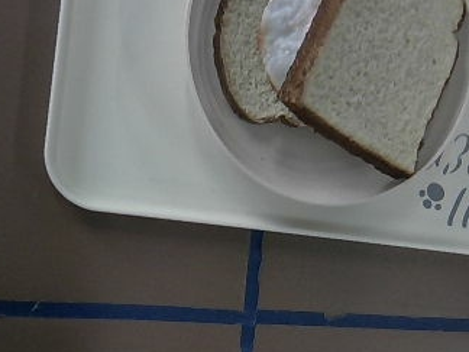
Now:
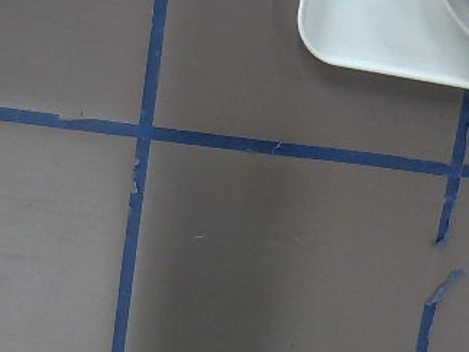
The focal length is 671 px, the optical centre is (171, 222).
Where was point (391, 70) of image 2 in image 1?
[163, 212]
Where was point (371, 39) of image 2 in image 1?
[138, 176]
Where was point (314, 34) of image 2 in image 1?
[67, 173]
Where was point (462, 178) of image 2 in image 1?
[257, 326]
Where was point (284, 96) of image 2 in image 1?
[38, 247]
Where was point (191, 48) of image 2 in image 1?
out of view
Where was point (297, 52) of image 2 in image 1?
[50, 193]
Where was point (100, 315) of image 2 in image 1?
out of view
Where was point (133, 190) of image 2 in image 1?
out of view
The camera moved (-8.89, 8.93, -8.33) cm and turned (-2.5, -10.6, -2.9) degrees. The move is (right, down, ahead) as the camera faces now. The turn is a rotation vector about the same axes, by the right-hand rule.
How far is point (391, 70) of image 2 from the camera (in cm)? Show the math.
In image 1: (163, 212)
Lens distortion: small
With the camera's turn undone = (163, 212) rotated by (2.5, 10.6, 2.9) degrees = (290, 185)
Shift in y = 185 - 70 = 115 px
Pixels from centre = 185 - 222 = -37 px
Depth = (focal length · move down - pixels from centre · move ahead) / shift = (671 · 8.93 - (-37) · (-8.33)) / 115 = (5992.03 - 308.21) / 115 = 5683.82 / 115 = 49.4 cm
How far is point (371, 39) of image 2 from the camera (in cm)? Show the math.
In image 1: (138, 176)
Lens distortion: small
With the camera's turn undone = (138, 176) rotated by (2.5, 10.6, 2.9) degrees = (266, 147)
Shift in y = 147 - 39 = 108 px
Pixels from centre = 147 - 222 = -75 px
Depth = (focal length · move down - pixels from centre · move ahead) / shift = (671 · 8.93 - (-75) · (-8.33)) / 108 = (5992.03 - 624.75) / 108 = 5367.28 / 108 = 49.7 cm
